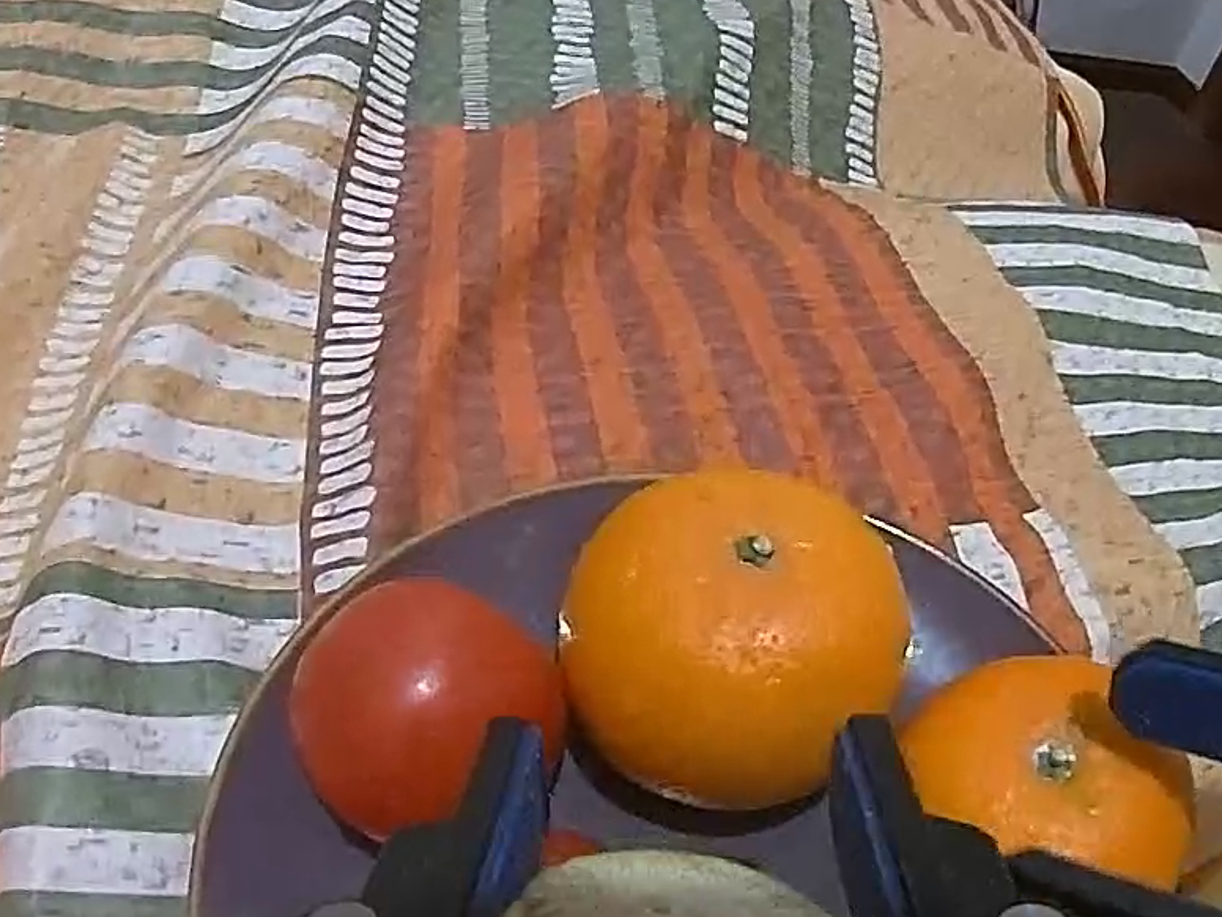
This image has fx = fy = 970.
<question>Is the small orange at <736, 608> small enough across to fit a 3.2 cm opening? Return a boolean.</question>
<answer>False</answer>
<question>What is the distance between the camera and the patchwork cloth at <236, 181>? A rough figure will do. Use a full sentence.</question>
<answer>Along the camera's viewing axis, the patchwork cloth at <236, 181> is 24 cm out.</answer>
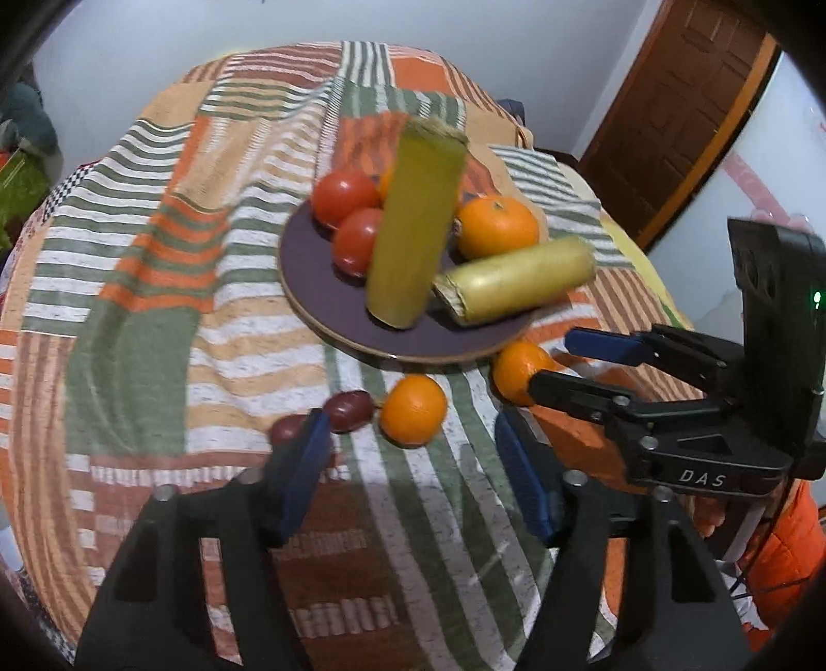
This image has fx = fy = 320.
<question>What is the distance between the camera and the dark purple plate? A rough figure will do. Use a full sentence.</question>
<answer>Along the camera's viewing axis, the dark purple plate is 18 cm out.</answer>
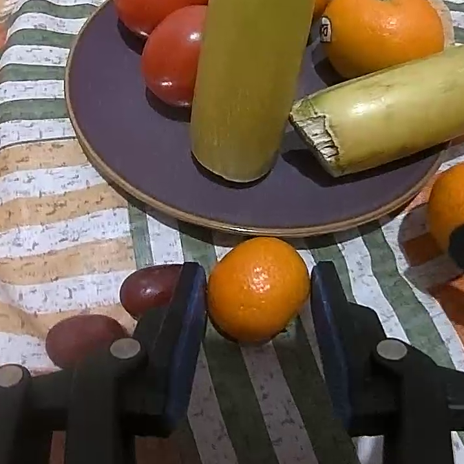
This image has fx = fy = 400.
<question>What is the distance between the camera and the small orange at <258, 285>? A rough figure will do. Use a full sentence.</question>
<answer>Along the camera's viewing axis, the small orange at <258, 285> is 11 cm out.</answer>
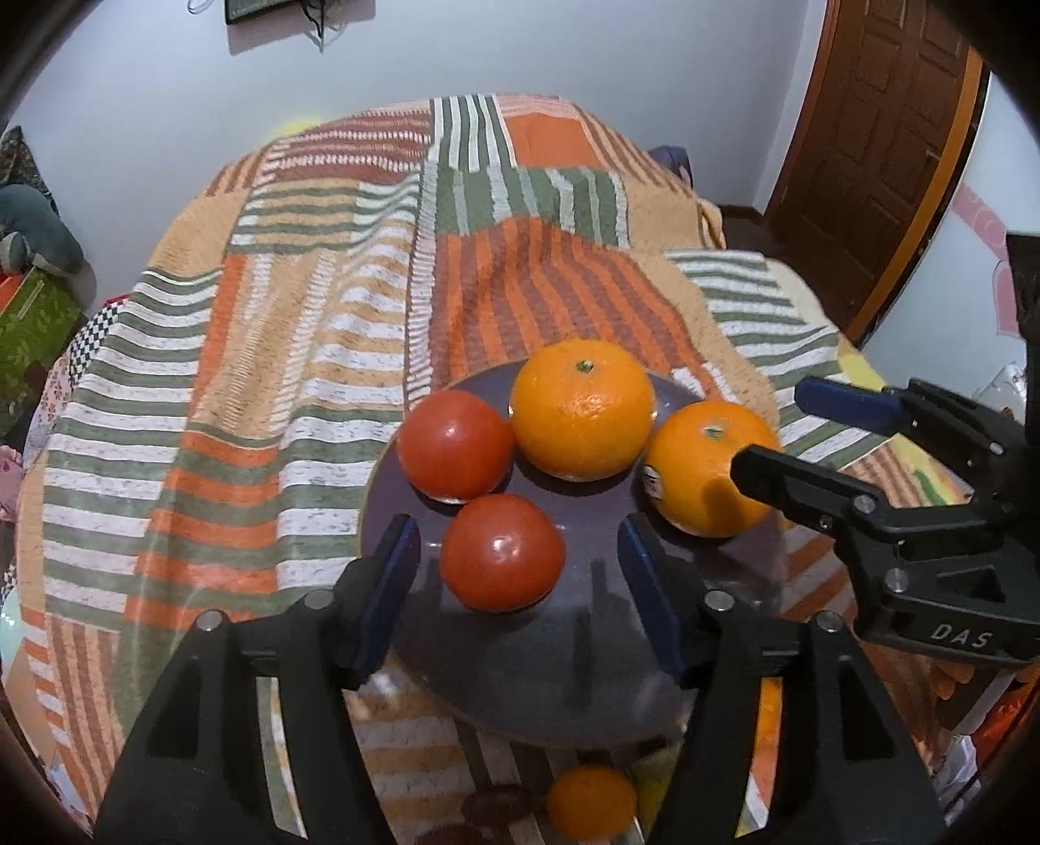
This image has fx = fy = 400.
<question>What is the distance between the camera and the striped patchwork blanket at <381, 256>? A rough figure will do. Use a full sentence.</question>
<answer>Along the camera's viewing axis, the striped patchwork blanket is 25 cm out.</answer>
